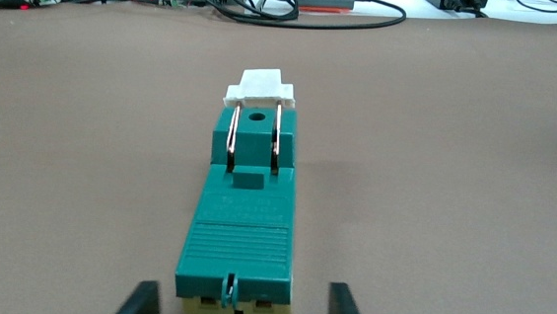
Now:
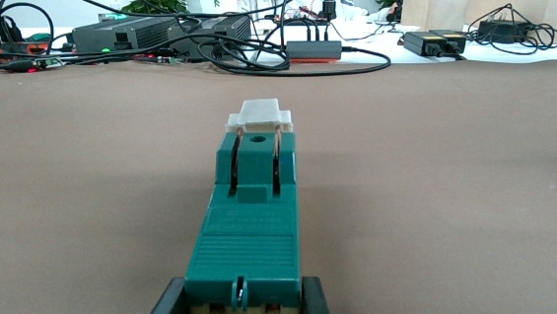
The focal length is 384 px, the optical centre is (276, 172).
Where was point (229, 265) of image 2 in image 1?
[220, 259]
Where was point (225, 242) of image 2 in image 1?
[218, 233]
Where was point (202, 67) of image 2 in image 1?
[205, 12]
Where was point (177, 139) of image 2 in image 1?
[176, 99]
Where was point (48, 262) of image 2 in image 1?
[42, 234]
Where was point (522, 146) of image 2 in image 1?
[535, 125]
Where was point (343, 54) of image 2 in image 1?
[356, 4]
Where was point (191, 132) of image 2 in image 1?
[191, 91]
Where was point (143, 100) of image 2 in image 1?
[142, 49]
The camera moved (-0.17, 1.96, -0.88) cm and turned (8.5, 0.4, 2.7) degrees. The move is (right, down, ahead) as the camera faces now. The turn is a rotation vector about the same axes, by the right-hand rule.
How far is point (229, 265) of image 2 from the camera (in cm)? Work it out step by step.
In image 1: (220, 259)
Lens distortion: small
With the camera's turn undone = (220, 259) rotated by (-8.5, -0.4, -2.7) degrees = (220, 324)
Parallax in y = 324 - 265 = 59 px
Pixels from centre = 324 - 172 = 152 px
Depth = (focal length * move down - pixels from centre * move ahead) / parallax = (384 * 1.96 - 152 * (-0.88)) / 59 = (752.64 - (-133.76)) / 59 = 886.4 / 59 = 15.0 cm
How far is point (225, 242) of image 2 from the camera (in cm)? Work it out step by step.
In image 1: (218, 233)
Lens distortion: small
With the camera's turn undone = (218, 233) rotated by (-8.5, -0.4, -2.7) degrees = (218, 296)
Parallax in y = 296 - 242 = 54 px
Pixels from centre = 296 - 172 = 124 px
Depth = (focal length * move down - pixels from centre * move ahead) / parallax = (384 * 1.96 - 124 * (-0.88)) / 54 = (752.64 - (-109.12)) / 54 = 861.76 / 54 = 16.0 cm
